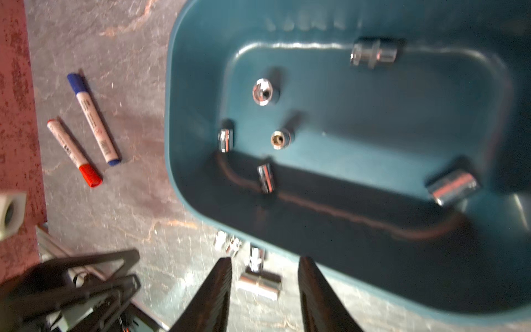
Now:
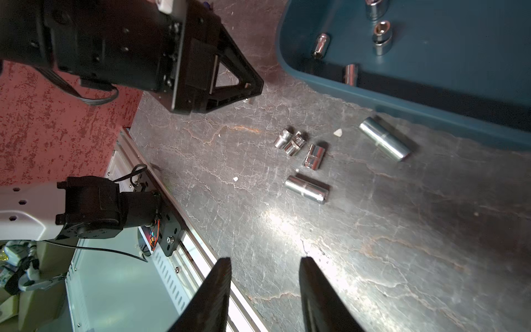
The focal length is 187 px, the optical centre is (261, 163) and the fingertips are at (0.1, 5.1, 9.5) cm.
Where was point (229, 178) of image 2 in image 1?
[184, 275]
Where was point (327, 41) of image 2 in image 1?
[230, 136]
